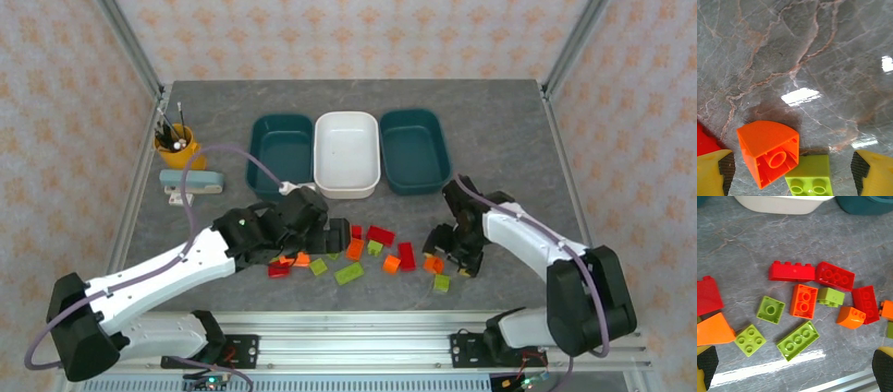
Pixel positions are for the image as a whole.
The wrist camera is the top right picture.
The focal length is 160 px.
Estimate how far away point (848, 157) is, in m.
0.120
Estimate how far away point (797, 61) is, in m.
0.088
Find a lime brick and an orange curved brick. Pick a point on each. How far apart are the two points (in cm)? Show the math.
Lime brick: at (810, 177), depth ≈ 10.9 cm
Orange curved brick: at (769, 155), depth ≈ 9.9 cm
Difference in the image plane ≈ 3.3 cm
Depth difference = 10.9 - 9.9 = 1.0 cm
Distance = √(difference in the image plane² + depth difference²) = √(3.3² + 1.0²) = 3.4 cm
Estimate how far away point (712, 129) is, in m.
0.127
